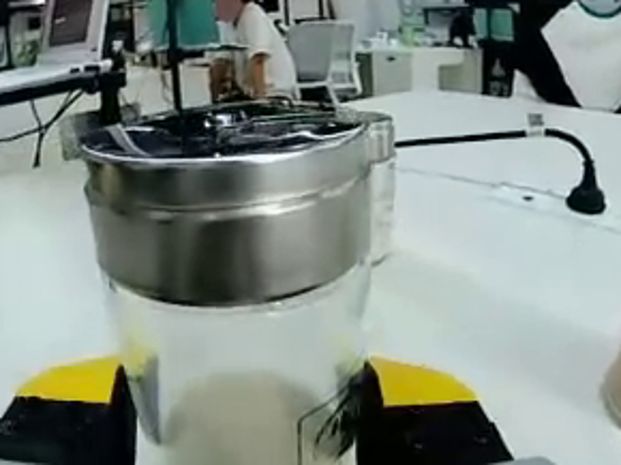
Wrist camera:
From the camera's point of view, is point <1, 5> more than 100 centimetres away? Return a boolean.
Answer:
true
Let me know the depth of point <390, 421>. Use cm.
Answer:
approx. 8.6 centimetres
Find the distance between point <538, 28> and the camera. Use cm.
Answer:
approx. 94.5 centimetres
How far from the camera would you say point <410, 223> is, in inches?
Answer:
approx. 13.2 inches
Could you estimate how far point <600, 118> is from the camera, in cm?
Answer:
approx. 70.8 centimetres
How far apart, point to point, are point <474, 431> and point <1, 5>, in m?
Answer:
approx. 4.458 metres
